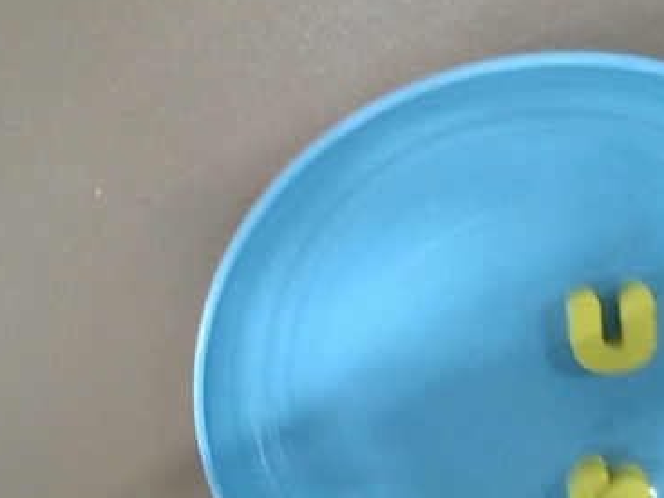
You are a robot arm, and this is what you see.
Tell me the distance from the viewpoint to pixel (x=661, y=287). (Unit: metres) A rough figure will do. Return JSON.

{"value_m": 0.18}

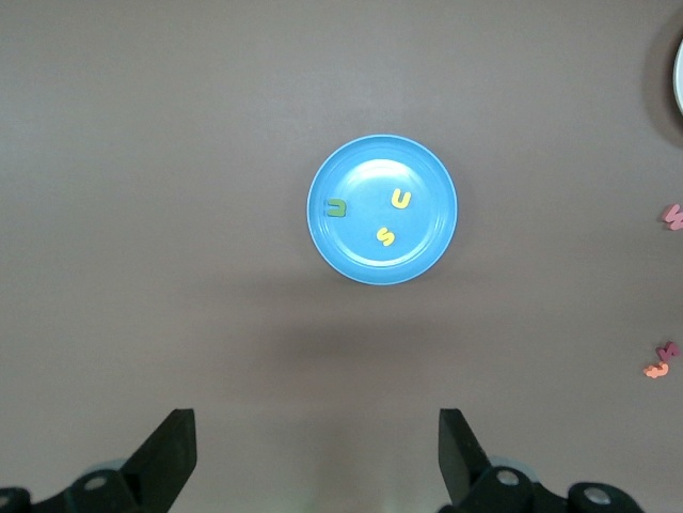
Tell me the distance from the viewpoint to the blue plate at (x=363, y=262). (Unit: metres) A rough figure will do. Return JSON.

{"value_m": 0.57}

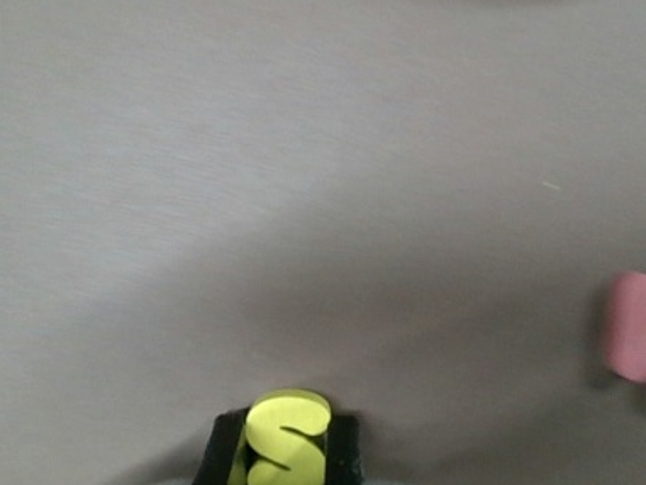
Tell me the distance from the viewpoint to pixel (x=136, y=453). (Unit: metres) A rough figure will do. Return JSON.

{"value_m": 0.16}

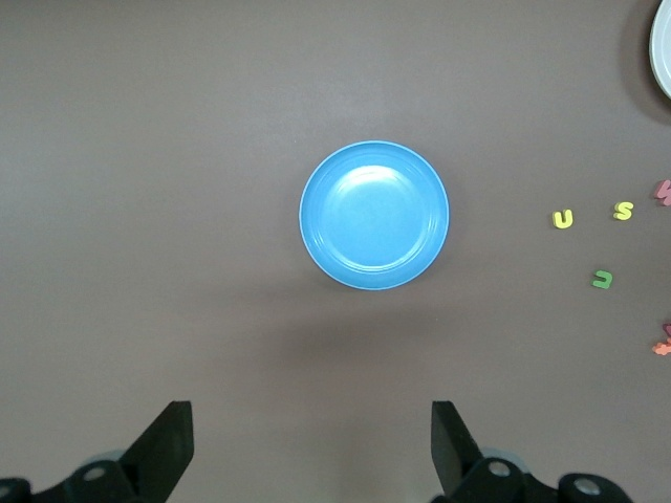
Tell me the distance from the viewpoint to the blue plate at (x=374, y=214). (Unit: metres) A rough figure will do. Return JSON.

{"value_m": 0.55}

